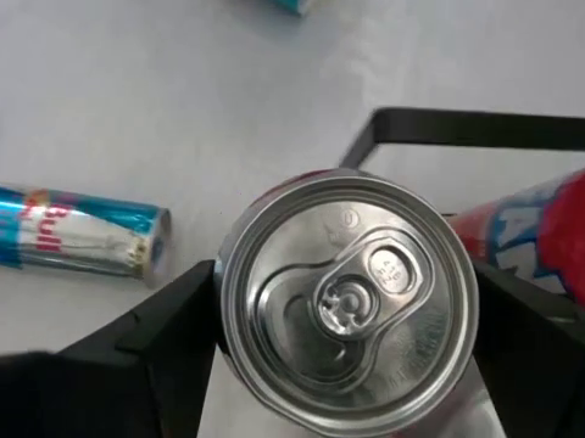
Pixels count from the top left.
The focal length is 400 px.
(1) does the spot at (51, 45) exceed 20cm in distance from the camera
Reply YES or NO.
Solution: YES
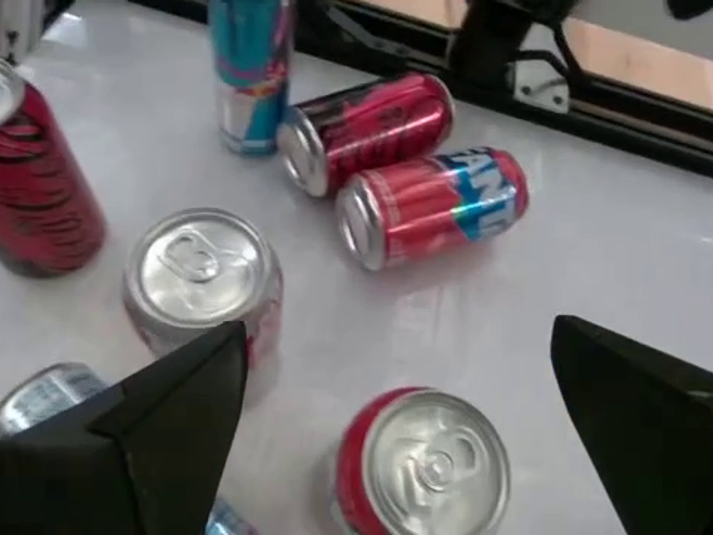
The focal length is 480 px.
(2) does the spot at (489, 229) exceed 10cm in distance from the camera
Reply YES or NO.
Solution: YES
